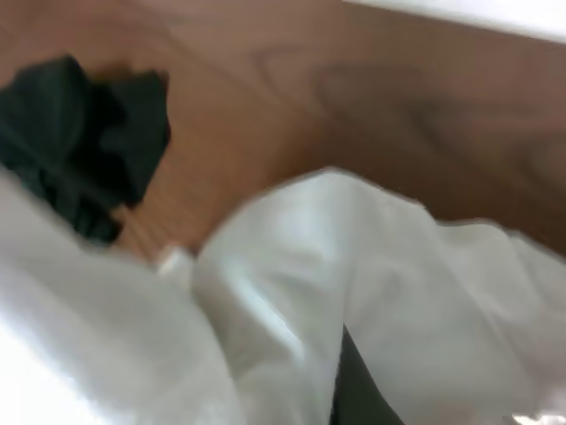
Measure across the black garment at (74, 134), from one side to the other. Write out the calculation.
Real span ≈ 16.2 cm
Edges: (30, 190), (118, 81)
Span in the image = sqrt((118 - 30)^2 + (190 - 81)^2) = 140 px
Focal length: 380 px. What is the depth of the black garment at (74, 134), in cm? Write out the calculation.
Depth = focal length * real span / span in the image = 380 * 16.2 / 140 = 44.0 cm
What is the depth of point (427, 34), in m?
0.358
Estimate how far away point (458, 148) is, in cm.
30.4
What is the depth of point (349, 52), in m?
0.383
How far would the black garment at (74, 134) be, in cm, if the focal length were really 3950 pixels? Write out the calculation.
Depth = focal length * real span / span in the image = 3950 * 16.2 / 140 = 457.1 cm
